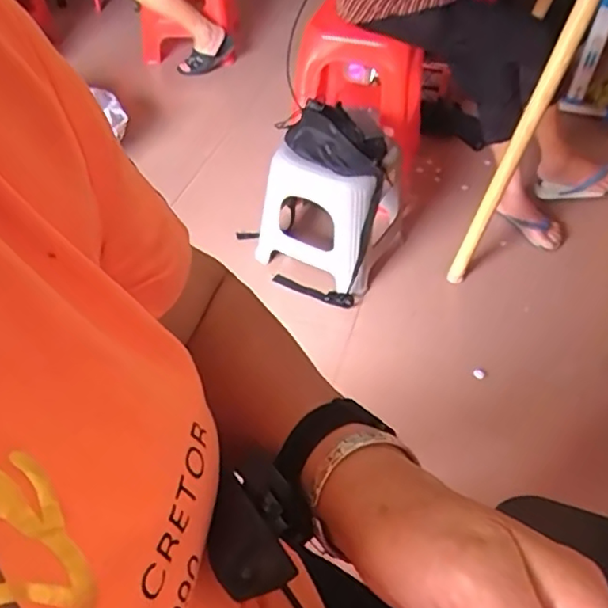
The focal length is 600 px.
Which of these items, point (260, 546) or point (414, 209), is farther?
point (414, 209)

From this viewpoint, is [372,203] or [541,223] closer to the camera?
[372,203]

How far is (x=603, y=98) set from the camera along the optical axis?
218.2cm

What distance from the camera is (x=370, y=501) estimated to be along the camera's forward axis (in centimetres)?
22.8

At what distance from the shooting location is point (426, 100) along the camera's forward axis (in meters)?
2.113

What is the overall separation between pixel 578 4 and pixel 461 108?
2.854 ft

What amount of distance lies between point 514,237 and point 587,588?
5.315 ft

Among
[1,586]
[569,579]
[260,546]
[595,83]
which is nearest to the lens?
[1,586]

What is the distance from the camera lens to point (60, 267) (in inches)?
8.46

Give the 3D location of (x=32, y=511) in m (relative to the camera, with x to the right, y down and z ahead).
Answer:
(-0.084, 0.064, 0.184)

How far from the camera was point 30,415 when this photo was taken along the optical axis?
0.637ft

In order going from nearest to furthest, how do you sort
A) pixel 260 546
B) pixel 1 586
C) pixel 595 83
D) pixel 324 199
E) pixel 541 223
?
1. pixel 1 586
2. pixel 260 546
3. pixel 324 199
4. pixel 541 223
5. pixel 595 83

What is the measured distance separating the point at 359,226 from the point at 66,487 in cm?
121.3

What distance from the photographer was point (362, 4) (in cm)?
136.4

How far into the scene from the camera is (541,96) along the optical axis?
1307 mm

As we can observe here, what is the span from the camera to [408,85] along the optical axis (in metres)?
1.545

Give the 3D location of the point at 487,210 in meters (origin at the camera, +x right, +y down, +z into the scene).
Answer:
(0.450, -0.228, 1.471)

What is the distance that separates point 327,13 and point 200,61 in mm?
881

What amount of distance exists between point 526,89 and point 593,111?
0.798 metres

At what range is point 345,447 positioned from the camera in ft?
0.824

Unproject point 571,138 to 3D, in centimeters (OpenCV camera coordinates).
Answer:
(96.0, -59.1, 214.7)

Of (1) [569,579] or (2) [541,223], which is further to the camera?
(2) [541,223]

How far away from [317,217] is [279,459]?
142.9cm
